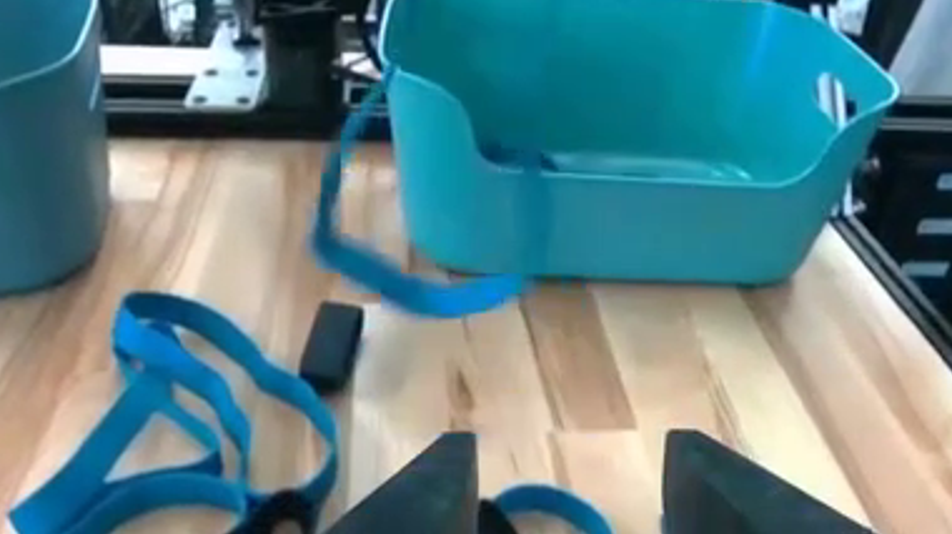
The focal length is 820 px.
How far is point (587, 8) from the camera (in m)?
0.548
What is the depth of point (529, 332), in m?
0.434
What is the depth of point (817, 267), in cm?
50.6
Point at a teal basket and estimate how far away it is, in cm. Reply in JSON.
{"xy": [655, 86], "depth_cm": 57.3}
